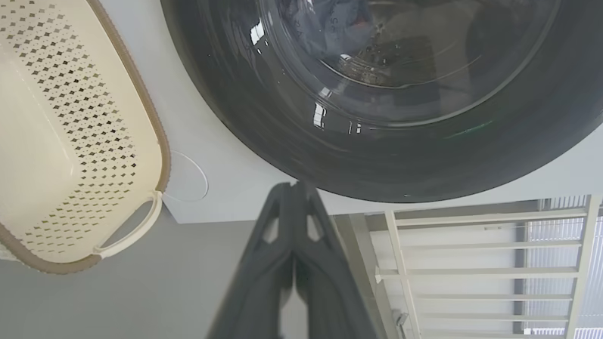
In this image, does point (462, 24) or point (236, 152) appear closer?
point (462, 24)

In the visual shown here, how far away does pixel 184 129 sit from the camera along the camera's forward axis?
0.51 metres

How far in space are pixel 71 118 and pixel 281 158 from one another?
0.908 feet

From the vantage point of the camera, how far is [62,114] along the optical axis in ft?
1.53

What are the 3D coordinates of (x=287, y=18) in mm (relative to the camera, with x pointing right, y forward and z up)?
(-17, 426, 180)

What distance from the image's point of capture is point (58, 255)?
367 millimetres

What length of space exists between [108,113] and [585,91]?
0.53 meters

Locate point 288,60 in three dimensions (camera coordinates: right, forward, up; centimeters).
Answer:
(-1.5, 42.7, 12.8)

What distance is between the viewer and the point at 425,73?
41.6 centimetres

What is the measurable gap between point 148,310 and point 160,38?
1.386 feet

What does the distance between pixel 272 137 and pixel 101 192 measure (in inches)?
9.08

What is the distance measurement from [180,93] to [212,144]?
0.08 metres

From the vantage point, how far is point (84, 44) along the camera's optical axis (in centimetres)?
41.5

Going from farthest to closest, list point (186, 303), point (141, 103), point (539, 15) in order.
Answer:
point (186, 303), point (141, 103), point (539, 15)

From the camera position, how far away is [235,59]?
15.16 inches

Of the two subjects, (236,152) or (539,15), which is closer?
(539,15)

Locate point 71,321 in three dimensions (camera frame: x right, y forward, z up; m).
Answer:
(-0.287, 0.479, -0.190)

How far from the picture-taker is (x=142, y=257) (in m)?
0.60

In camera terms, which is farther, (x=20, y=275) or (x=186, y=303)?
(x=186, y=303)

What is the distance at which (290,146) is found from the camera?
1.414ft

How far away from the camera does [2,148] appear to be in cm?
41.4

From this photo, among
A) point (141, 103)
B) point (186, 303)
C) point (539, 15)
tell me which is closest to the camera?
point (539, 15)

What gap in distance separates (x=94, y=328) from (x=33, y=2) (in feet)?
1.35
